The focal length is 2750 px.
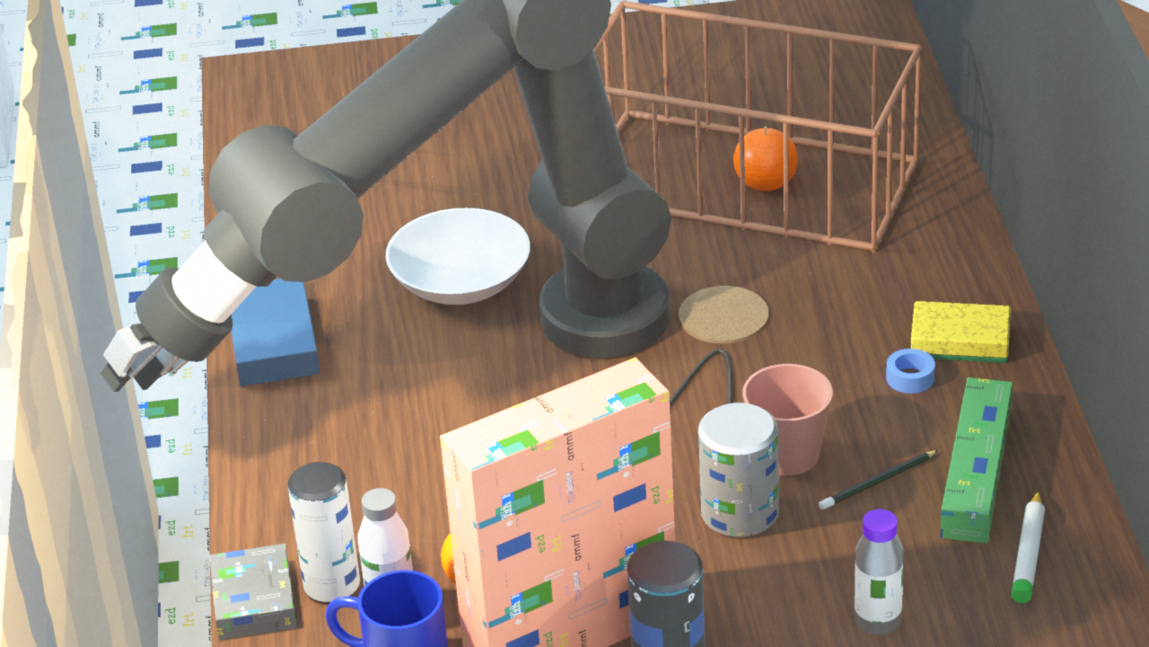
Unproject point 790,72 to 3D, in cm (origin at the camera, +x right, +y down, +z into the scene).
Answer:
(24.0, -27.9, 306.2)

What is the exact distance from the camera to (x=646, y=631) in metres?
2.41

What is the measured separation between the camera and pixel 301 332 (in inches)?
111.79

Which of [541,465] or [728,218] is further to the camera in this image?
[728,218]

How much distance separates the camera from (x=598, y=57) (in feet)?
10.79

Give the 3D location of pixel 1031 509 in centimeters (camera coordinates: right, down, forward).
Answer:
(43.0, 17.4, 258.7)

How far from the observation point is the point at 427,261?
296.6 cm

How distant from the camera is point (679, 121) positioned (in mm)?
3157

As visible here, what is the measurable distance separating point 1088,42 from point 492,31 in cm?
55.0

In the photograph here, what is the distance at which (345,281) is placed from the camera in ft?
9.71

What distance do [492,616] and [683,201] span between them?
0.78 m

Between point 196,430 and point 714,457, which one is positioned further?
point 196,430

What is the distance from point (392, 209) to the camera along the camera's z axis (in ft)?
10.04

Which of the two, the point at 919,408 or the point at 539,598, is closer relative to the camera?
the point at 539,598

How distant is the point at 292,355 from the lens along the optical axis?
2813mm

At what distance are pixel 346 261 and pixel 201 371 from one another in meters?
1.07

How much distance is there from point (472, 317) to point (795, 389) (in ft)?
1.28
